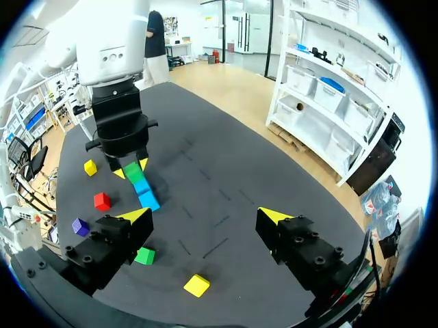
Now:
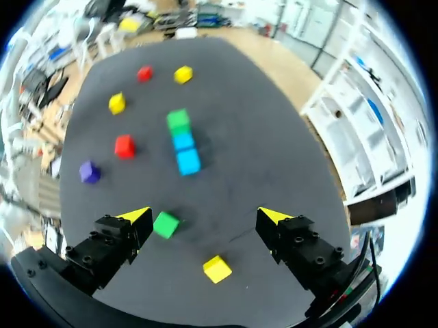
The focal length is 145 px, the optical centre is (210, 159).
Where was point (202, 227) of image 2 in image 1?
[174, 251]
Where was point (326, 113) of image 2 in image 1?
[289, 111]
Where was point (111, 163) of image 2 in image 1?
[95, 217]
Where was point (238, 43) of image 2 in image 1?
[192, 79]
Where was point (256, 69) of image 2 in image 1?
[199, 102]
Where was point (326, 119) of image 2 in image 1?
[291, 117]
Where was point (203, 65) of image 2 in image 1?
[152, 116]
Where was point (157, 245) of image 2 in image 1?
[143, 274]
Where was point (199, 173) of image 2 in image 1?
[160, 208]
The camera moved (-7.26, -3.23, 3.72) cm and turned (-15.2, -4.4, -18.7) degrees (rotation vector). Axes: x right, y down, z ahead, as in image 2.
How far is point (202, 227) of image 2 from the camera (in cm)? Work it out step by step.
In image 1: (174, 251)
Lens distortion: too large to triangulate
Depth ≈ 21.7 cm
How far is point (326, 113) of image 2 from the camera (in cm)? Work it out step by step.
In image 1: (289, 111)
Lens distortion: too large to triangulate
Depth ≈ 100.4 cm
